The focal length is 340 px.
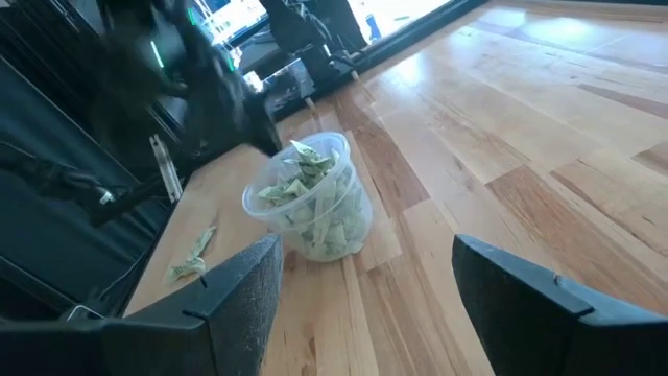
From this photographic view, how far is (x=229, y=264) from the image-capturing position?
3.28 inches

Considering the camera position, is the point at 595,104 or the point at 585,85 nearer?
the point at 595,104

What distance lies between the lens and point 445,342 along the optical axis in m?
0.211

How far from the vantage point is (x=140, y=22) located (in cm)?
31.5

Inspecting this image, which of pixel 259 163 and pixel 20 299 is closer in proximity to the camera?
pixel 259 163

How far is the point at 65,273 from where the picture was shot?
165.6 cm

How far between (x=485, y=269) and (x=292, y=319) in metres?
0.232

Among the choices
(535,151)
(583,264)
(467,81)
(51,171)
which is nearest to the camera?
(583,264)

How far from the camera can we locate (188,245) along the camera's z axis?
488mm

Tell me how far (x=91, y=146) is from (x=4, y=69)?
0.436 meters

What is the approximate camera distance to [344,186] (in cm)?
27.4

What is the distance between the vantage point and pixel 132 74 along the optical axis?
303mm

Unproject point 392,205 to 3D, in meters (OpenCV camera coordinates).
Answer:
(0.053, 0.016, 0.335)

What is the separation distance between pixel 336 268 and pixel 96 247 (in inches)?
75.62

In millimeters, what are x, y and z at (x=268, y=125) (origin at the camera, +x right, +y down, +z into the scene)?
(-91, -81, 437)

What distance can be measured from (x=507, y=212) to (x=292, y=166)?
184 mm

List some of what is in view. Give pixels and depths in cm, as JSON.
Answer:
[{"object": "cup", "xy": [314, 198], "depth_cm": 26.0}]

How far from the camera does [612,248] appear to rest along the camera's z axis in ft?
0.673
